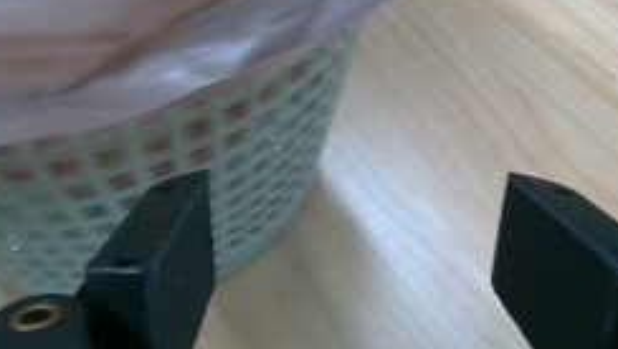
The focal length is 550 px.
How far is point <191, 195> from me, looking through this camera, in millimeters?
90

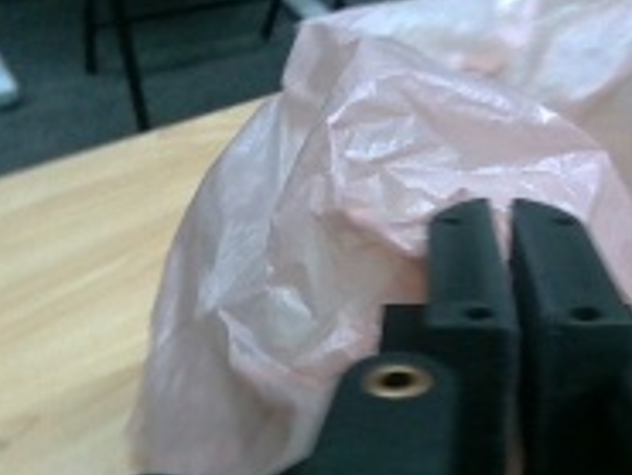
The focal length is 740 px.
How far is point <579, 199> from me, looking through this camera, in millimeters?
146

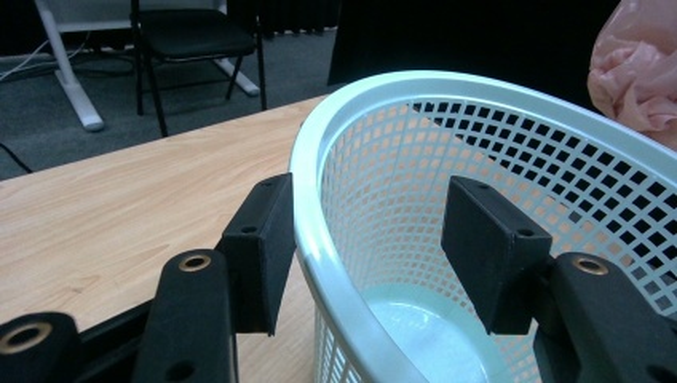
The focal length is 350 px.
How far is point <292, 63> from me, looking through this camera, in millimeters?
2172

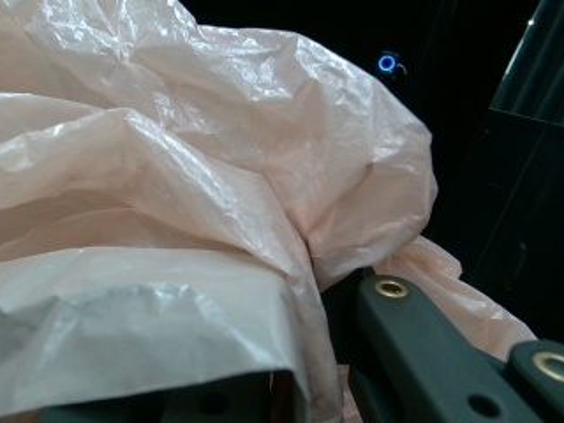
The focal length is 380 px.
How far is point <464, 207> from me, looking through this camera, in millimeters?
1579

